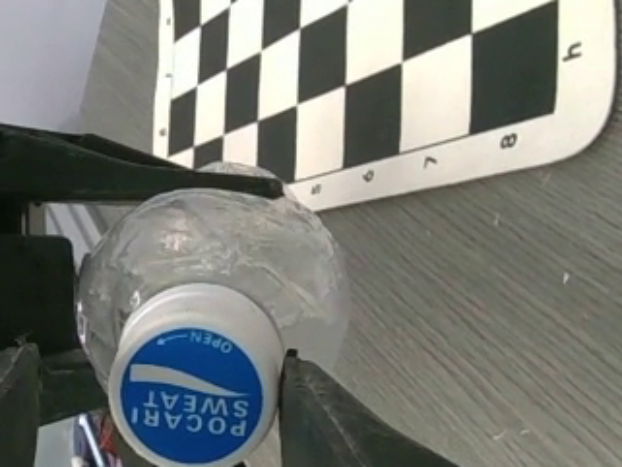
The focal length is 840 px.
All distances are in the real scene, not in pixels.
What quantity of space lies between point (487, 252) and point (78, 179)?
14.4cm

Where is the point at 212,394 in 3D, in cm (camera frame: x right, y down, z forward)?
(-1.7, 2.7, 14.1)

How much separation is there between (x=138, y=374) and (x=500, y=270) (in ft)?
0.579

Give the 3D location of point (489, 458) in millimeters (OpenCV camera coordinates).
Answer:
(57, 74, 283)

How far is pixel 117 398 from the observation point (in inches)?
5.54

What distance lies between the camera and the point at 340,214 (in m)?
0.368

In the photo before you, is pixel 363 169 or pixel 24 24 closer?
pixel 363 169

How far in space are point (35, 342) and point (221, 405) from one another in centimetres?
13.5

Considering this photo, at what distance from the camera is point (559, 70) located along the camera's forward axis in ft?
0.913

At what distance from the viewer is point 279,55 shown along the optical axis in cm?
42.1

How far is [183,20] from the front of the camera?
527 millimetres

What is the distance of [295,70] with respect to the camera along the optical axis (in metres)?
0.408

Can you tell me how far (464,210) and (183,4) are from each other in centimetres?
29.2

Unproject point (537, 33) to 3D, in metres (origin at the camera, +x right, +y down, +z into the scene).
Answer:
(0.071, -0.064, 0.287)

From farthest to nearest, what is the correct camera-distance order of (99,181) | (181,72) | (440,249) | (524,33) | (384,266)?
(181,72) > (384,266) > (440,249) > (524,33) > (99,181)

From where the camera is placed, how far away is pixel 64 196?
0.730 feet

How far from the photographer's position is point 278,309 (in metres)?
0.176

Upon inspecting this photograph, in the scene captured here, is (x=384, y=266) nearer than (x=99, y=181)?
No

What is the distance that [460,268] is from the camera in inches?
11.99

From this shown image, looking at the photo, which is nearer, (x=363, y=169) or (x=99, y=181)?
(x=99, y=181)

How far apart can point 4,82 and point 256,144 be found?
39.5 cm

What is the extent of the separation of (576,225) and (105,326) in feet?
0.491

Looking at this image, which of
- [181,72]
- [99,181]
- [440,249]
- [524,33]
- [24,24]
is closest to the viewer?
[99,181]
